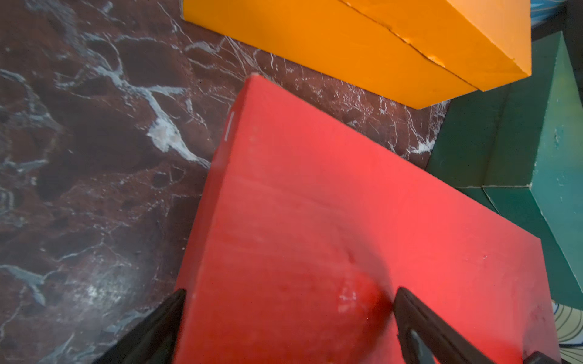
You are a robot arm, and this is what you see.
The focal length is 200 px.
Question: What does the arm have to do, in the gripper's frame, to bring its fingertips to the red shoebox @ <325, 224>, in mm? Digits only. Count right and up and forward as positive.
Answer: +15, +32, +9

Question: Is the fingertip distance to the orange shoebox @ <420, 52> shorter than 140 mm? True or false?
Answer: False

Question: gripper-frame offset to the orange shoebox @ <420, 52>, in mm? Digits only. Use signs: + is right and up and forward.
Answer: +121, +103, +161

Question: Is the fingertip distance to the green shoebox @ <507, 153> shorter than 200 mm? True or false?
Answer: False

